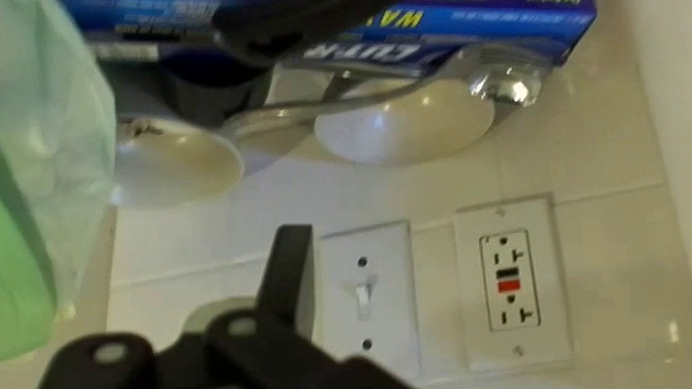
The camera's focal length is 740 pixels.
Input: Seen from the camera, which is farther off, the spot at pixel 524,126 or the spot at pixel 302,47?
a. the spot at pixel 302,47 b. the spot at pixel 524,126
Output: b. the spot at pixel 524,126
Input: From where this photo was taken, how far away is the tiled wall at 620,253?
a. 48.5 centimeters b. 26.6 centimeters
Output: a. 48.5 centimeters
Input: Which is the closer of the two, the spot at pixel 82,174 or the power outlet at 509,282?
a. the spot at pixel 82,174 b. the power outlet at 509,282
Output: a. the spot at pixel 82,174
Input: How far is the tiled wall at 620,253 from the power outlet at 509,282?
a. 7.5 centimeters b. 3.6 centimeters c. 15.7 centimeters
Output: a. 7.5 centimeters
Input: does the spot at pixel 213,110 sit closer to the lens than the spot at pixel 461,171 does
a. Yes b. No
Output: a. Yes
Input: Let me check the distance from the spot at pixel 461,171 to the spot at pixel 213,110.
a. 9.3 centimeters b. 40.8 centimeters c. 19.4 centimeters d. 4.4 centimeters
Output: c. 19.4 centimeters
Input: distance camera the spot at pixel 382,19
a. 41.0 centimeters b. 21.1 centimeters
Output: a. 41.0 centimeters
